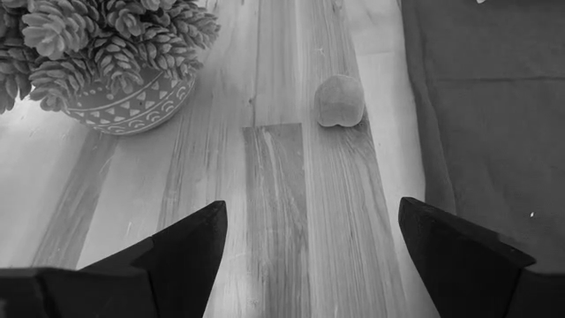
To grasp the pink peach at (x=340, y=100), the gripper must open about 0.03 metres.
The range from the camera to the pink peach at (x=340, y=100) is 0.17 metres.
